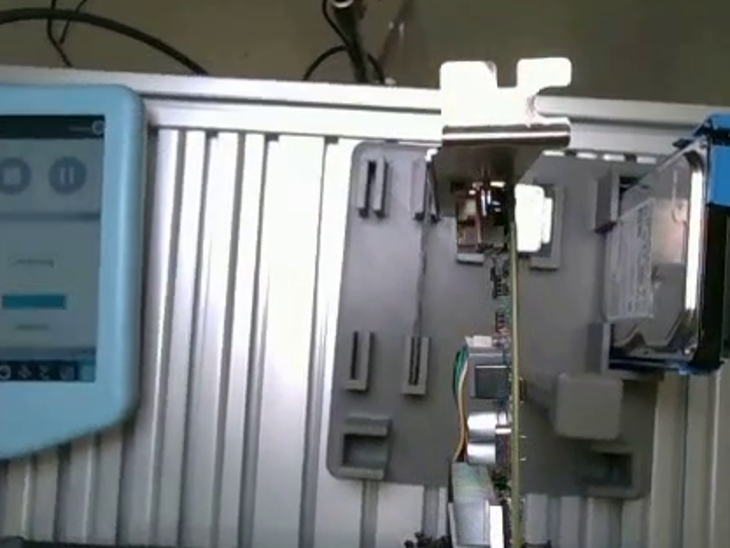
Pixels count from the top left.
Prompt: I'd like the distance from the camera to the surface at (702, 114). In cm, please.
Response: 44.3

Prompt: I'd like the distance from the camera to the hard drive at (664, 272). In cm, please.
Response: 32.0

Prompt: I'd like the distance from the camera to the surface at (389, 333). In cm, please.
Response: 44.3

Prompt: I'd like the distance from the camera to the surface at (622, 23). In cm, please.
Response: 132.4

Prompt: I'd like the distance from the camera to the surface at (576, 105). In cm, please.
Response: 45.1

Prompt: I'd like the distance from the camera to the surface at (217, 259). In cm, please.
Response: 46.4

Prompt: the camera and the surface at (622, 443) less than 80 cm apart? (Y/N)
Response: Y.

